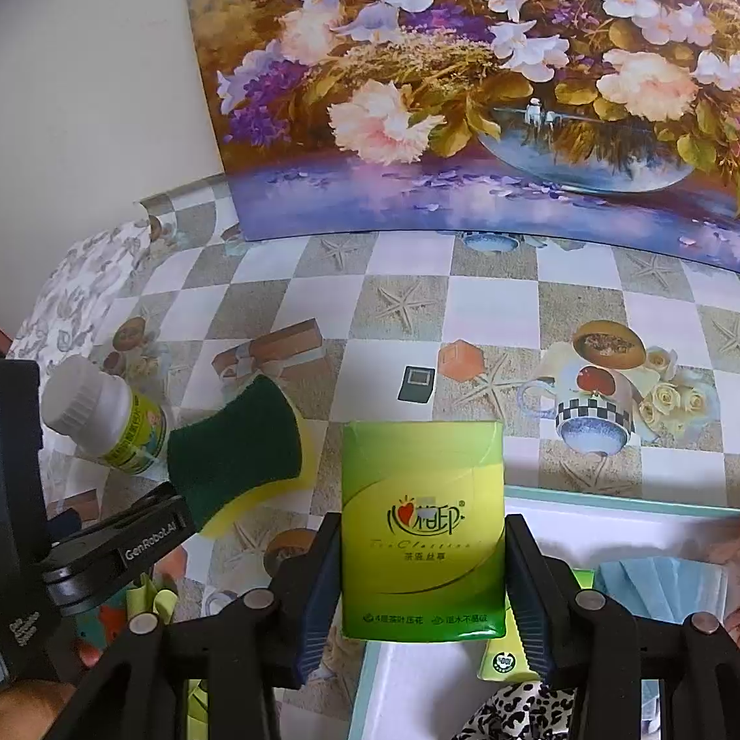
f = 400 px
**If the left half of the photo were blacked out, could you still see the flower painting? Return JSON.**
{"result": "yes"}

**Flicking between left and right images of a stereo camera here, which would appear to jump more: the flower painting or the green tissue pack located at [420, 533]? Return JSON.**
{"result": "the green tissue pack"}

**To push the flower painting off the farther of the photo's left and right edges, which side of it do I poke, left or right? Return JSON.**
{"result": "right"}

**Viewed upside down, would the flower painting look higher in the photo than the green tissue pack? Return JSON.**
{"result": "no"}

